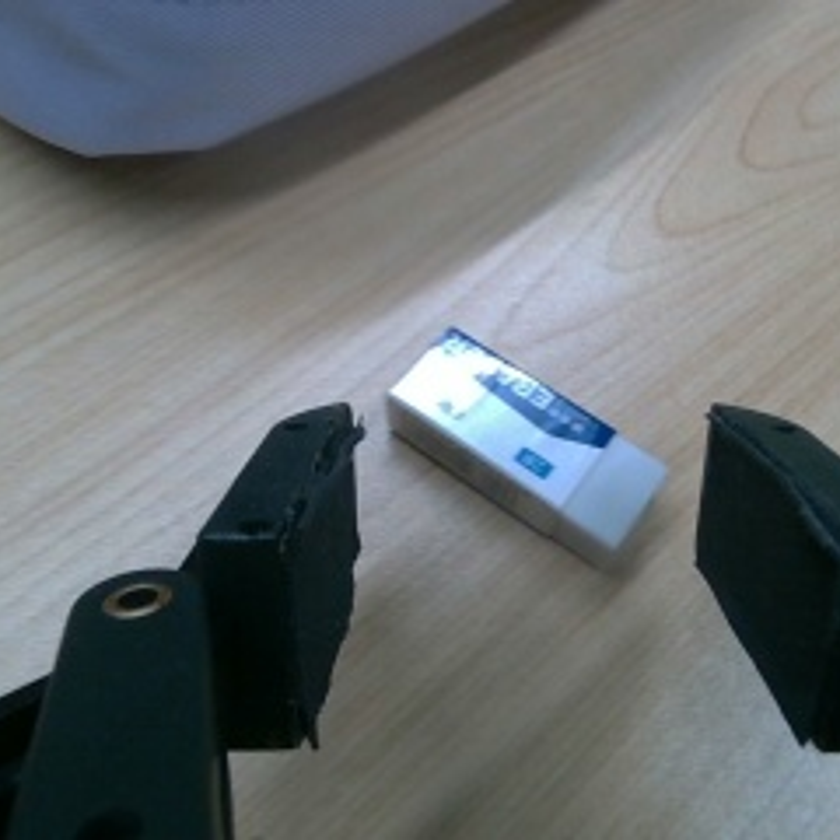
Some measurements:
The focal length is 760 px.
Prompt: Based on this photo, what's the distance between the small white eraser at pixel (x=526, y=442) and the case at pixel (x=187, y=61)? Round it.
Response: ~3 in

